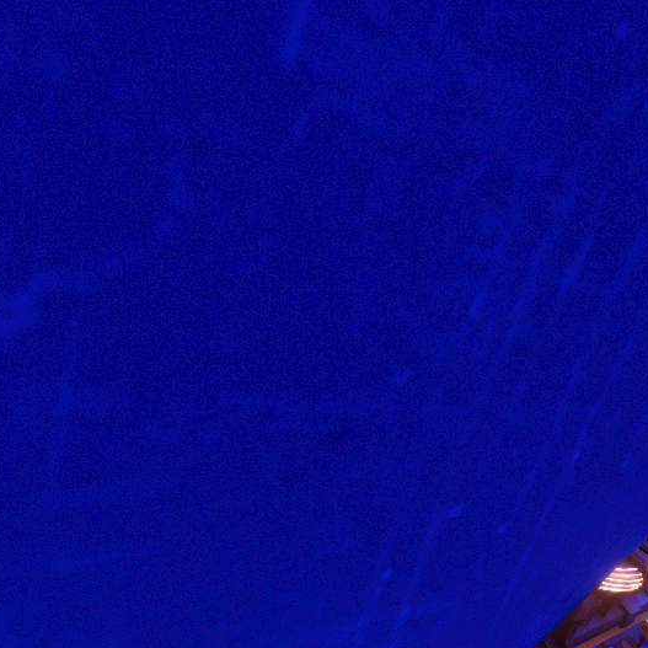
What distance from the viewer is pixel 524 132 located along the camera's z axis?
2.48 feet

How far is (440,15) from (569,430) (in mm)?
1257

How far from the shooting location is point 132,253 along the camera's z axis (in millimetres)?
541

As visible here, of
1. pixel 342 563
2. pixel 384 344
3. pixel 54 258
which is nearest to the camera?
pixel 54 258

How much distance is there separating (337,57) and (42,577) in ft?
3.16

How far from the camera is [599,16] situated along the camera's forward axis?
0.73 meters

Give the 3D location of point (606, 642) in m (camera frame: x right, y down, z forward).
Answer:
(10.44, 11.71, 15.32)

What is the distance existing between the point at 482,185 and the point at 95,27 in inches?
26.2

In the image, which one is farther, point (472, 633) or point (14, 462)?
point (472, 633)

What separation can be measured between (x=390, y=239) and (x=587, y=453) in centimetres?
124

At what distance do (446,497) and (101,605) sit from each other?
0.85 m

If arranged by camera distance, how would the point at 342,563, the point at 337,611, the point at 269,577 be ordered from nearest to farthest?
the point at 269,577, the point at 342,563, the point at 337,611

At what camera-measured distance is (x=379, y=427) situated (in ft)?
2.96

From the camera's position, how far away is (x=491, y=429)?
1.11m

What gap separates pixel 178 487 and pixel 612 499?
1.83 metres

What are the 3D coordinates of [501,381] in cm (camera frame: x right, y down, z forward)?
(46, 15, 104)

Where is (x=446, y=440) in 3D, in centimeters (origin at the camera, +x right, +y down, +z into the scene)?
(32, 30, 104)

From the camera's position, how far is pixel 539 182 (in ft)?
2.70

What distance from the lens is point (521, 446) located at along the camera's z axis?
122 cm

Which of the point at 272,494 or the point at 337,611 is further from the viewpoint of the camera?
the point at 337,611

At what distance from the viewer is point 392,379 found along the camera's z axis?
2.83 feet

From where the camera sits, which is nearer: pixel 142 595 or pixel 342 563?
pixel 142 595

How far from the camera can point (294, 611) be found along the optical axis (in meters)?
1.03
